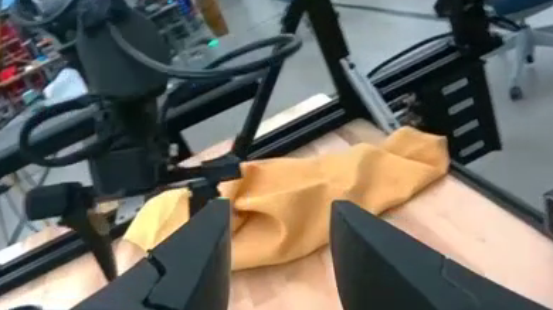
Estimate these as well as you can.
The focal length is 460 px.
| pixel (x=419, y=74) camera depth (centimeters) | 86.0 |
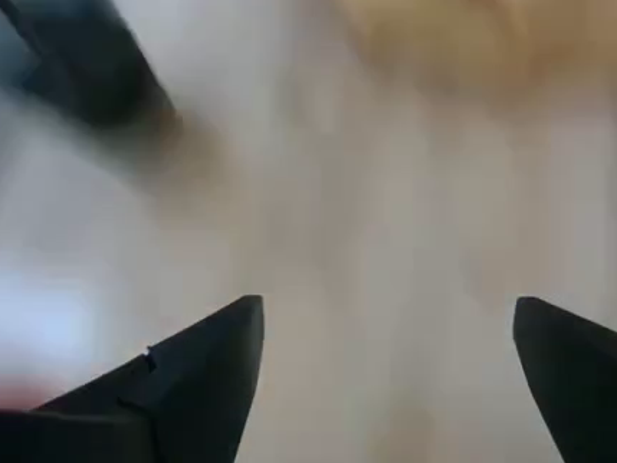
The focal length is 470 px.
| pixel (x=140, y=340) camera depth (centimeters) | 36.5 |
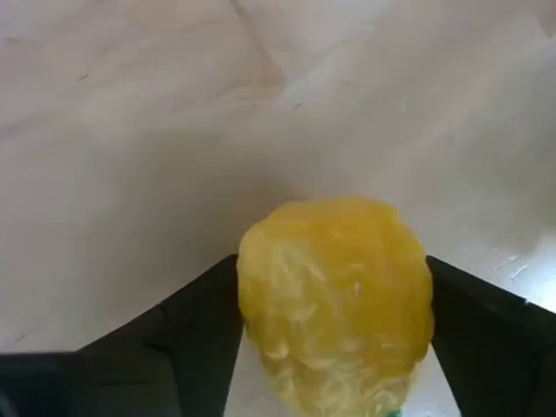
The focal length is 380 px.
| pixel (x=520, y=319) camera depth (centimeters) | 6.6 |
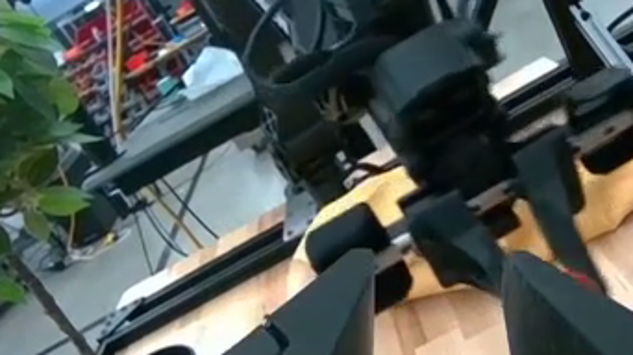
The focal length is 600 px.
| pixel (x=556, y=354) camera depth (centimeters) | 7.7 |
